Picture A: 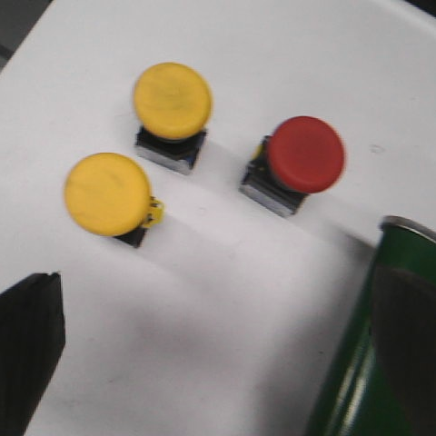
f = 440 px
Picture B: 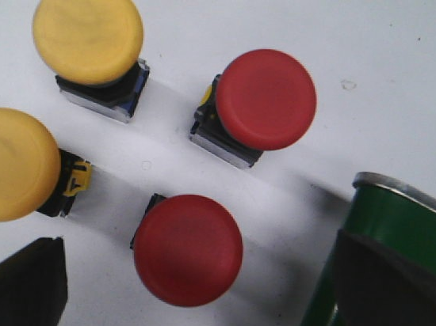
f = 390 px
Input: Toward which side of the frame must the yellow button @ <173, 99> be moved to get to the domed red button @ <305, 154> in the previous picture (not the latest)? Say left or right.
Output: right
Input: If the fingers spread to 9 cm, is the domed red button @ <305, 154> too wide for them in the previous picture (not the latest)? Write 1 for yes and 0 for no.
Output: 0
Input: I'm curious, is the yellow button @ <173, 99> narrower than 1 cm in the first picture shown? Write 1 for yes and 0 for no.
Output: 0
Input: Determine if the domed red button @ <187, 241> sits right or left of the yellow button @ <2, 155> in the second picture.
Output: right
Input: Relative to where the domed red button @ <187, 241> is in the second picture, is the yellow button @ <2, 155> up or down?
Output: up
